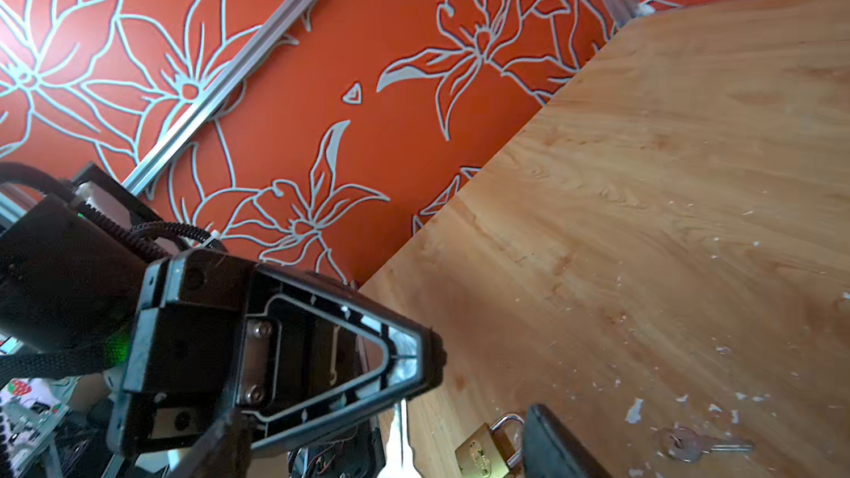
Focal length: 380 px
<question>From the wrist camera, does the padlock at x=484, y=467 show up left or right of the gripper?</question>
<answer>Going by the photo, right.</answer>
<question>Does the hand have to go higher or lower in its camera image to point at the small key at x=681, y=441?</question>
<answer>Should be down.</answer>
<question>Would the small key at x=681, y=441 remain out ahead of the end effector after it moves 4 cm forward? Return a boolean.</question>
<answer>true</answer>
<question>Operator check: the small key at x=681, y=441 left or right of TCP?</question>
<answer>Going by the photo, right.</answer>
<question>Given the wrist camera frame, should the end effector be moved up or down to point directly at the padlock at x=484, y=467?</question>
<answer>Down, in the camera frame.</answer>
